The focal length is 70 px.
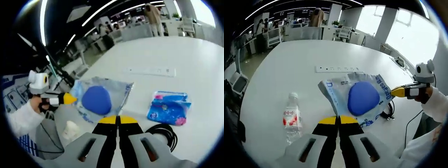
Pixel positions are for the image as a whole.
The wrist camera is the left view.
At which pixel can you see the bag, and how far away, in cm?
(120, 89), 16.7 cm

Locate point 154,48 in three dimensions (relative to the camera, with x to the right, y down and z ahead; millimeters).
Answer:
(284, -248, 458)

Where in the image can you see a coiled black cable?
[163,133]

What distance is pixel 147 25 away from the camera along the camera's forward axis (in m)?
0.652

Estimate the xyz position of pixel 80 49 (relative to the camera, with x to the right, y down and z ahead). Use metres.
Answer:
(-2.286, -2.132, 4.104)

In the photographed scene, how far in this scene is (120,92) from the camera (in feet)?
0.544

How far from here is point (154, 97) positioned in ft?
0.760

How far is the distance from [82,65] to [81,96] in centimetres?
182.3

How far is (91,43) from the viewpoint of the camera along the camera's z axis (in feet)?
13.364

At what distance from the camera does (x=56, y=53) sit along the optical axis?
11.251 ft

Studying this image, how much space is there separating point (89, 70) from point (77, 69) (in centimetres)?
138.3

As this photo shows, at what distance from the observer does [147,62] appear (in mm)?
380

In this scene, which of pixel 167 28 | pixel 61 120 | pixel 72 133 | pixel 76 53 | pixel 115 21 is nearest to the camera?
pixel 72 133

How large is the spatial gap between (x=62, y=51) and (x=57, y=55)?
384 millimetres

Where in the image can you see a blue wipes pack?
(168, 108)

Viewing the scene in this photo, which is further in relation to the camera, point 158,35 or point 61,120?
point 158,35

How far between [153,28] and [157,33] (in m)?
0.232

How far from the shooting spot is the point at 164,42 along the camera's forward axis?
0.454 meters

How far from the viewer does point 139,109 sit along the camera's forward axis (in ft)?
0.749

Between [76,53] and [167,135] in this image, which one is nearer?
[167,135]
